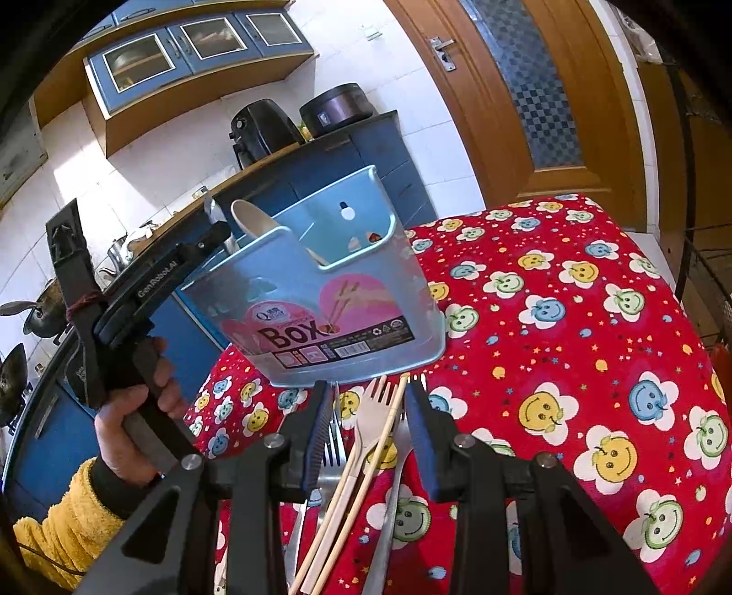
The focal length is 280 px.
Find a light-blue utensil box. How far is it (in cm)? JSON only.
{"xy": [330, 298], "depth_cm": 18.4}
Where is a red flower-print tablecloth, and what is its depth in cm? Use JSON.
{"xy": [571, 321], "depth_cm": 17.0}
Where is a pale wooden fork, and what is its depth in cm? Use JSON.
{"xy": [370, 412], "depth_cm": 19.2}
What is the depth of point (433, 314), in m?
0.217
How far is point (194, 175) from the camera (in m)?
0.949
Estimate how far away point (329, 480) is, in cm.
17.2
